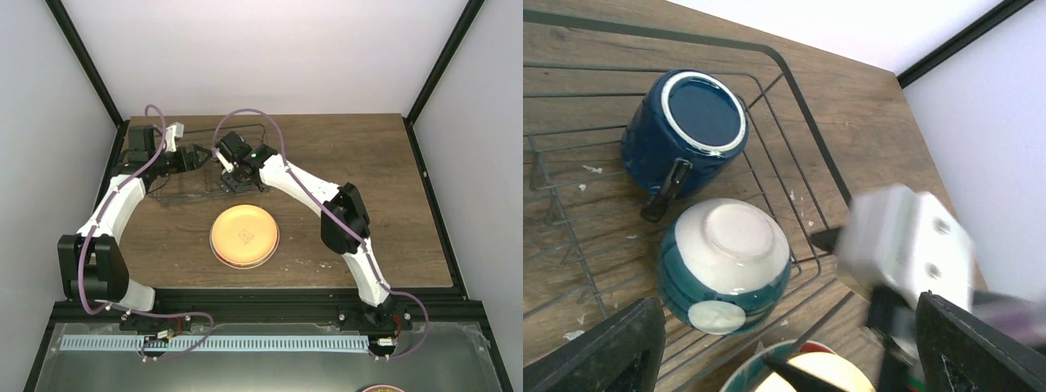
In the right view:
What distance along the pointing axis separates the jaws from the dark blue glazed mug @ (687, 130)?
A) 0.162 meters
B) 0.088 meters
A
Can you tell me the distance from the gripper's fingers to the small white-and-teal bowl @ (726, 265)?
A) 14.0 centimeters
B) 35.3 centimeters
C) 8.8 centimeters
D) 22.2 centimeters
A
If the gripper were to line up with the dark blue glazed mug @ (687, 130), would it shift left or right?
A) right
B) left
B
